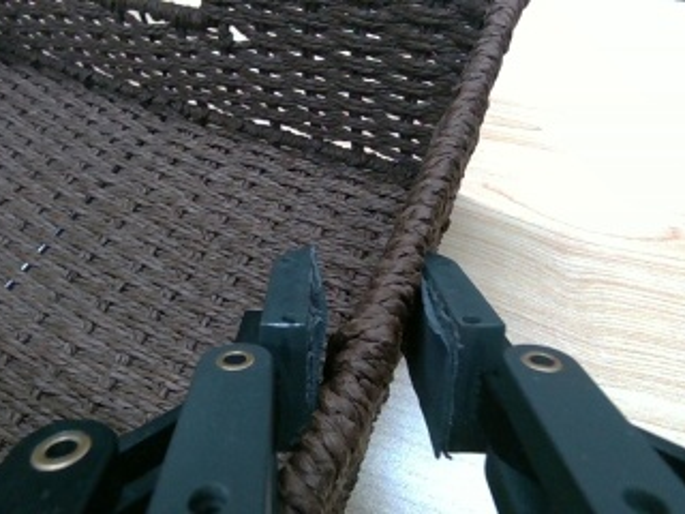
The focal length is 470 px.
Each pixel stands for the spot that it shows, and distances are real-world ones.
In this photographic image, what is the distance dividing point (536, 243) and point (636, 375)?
0.246 ft

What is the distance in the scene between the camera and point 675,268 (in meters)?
0.233

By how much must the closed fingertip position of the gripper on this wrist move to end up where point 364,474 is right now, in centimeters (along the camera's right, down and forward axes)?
(0.5, 7.8, 6.8)

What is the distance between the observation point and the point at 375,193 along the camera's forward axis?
0.235m

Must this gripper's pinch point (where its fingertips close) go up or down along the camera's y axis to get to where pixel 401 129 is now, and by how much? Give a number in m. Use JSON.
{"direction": "up", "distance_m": 0.066}

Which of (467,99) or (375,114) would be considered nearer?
(467,99)

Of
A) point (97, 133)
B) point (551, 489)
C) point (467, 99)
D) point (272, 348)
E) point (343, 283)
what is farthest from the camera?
point (97, 133)

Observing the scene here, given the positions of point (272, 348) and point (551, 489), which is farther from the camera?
point (272, 348)

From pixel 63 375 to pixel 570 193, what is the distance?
26.5 centimetres

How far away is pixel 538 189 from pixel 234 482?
254 millimetres

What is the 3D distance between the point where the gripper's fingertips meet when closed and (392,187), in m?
0.132

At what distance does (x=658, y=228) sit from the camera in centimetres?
24.7

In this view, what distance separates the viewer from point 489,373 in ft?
0.237

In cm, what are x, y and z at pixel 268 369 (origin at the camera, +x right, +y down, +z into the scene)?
(-1.1, 1.6, 6.7)

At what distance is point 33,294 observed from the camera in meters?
0.207

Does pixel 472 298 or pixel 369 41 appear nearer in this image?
pixel 472 298

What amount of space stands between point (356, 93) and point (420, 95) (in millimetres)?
31

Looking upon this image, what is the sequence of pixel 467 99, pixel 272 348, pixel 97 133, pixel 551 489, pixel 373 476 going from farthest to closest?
pixel 97 133 > pixel 373 476 > pixel 467 99 > pixel 272 348 > pixel 551 489

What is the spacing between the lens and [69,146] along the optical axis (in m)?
0.258

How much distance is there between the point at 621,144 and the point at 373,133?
0.531 feet

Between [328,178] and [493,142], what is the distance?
113 millimetres

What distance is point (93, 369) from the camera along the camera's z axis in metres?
0.187

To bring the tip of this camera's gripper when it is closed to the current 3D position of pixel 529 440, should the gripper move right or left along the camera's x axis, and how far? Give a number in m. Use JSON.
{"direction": "right", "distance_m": 0.019}

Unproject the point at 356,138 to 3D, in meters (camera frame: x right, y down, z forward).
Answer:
(0.007, -0.059, 0.232)

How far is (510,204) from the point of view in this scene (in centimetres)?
25.7

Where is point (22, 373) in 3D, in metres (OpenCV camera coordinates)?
(-0.133, 0.048, 0.186)

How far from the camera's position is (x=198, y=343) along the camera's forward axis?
0.190 metres
